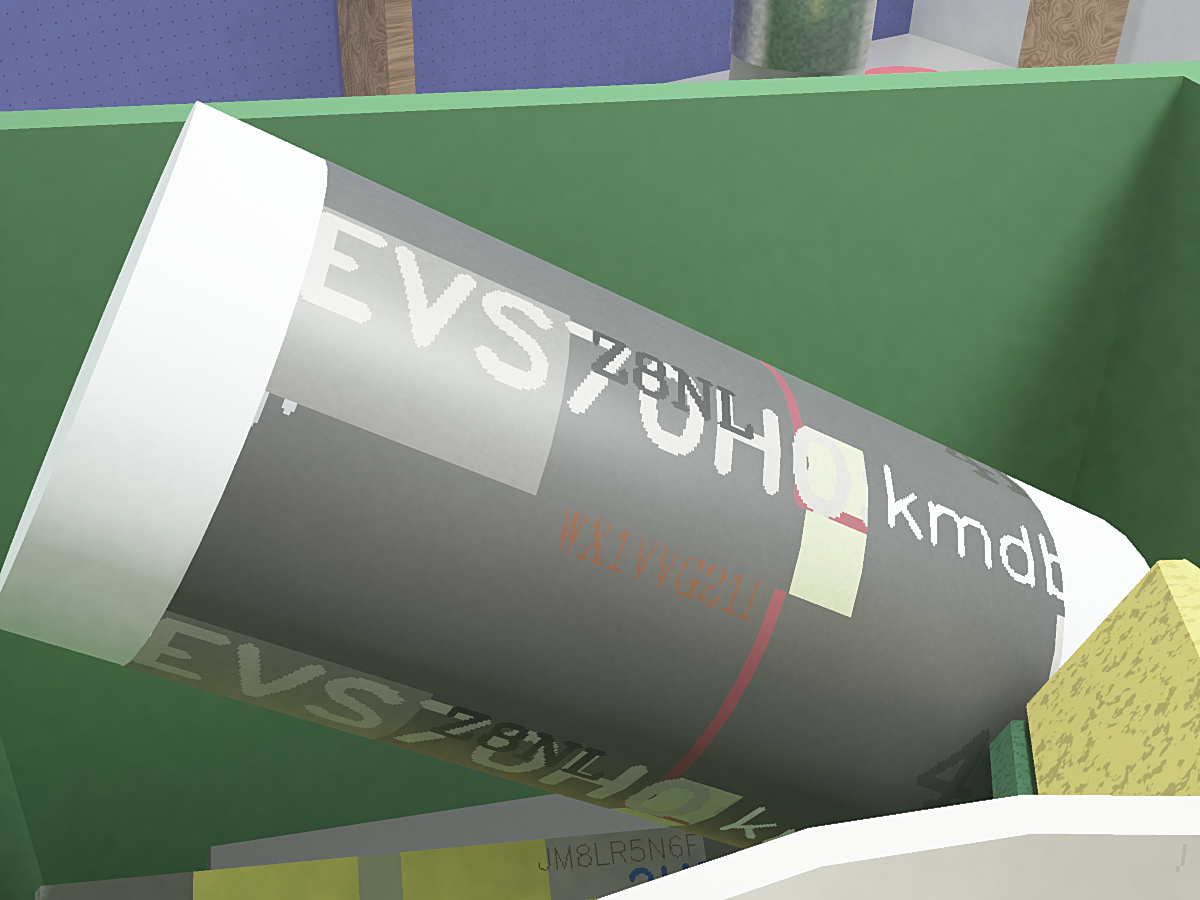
<question>From the camera's point of view, which is nearer: the spot at pixel (x=446, y=558) or the spot at pixel (x=1189, y=392)?
[1] the spot at pixel (x=446, y=558)
[2] the spot at pixel (x=1189, y=392)</question>
<answer>1</answer>
<question>How far does the spot at pixel (x=183, y=530) lie from the point of view of this shot?
[1] 11.2 inches
[2] 5.1 inches</question>
<answer>2</answer>
<question>What's the straight distance from the spot at pixel (x=198, y=877) over to the spot at pixel (x=714, y=848)?
[1] 3.2 inches
[2] 5.9 inches</question>
<answer>1</answer>
<question>Estimate the distance from the camera to the spot at pixel (x=981, y=762).
[1] 3.9 inches
[2] 6.5 inches</question>
<answer>2</answer>
<question>At what distance from the camera does the spot at pixel (x=714, y=848) appear?
[1] 4.8 inches
[2] 8.6 inches</question>
<answer>2</answer>
<question>The spot at pixel (x=198, y=877) is less than 10 inches from camera, true?
[1] Yes
[2] No</question>
<answer>1</answer>
<question>How far away does the spot at pixel (x=1042, y=166) sit from the point where this was shot?
[1] 5.1 inches
[2] 21.3 inches
[3] 10.4 inches
[4] 43.7 inches</question>
<answer>3</answer>
